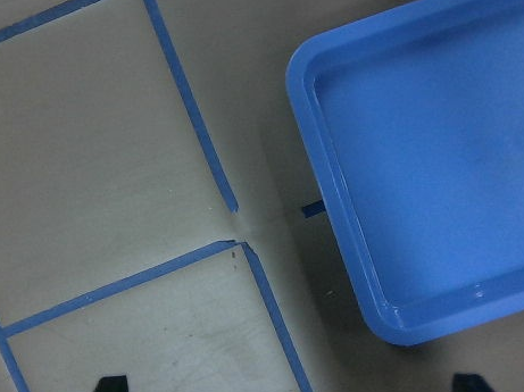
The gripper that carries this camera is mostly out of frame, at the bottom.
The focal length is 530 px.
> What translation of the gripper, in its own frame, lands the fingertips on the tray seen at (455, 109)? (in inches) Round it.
right: 6 inches, up: 4 inches, forward: 12 inches
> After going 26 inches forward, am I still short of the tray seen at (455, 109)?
no
